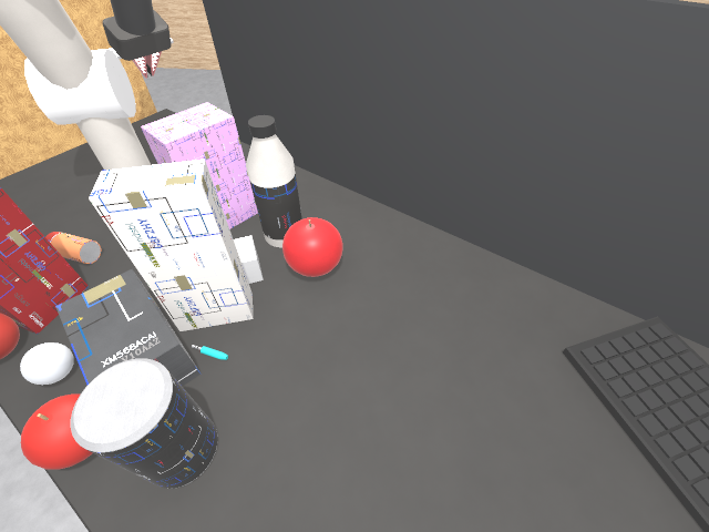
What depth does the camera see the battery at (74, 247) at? 47.9 centimetres
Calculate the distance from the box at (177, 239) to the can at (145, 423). 15.7 centimetres
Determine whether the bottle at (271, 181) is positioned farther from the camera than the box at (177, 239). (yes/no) yes
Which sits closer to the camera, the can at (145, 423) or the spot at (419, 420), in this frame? the can at (145, 423)
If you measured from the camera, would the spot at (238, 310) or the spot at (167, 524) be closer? the spot at (167, 524)
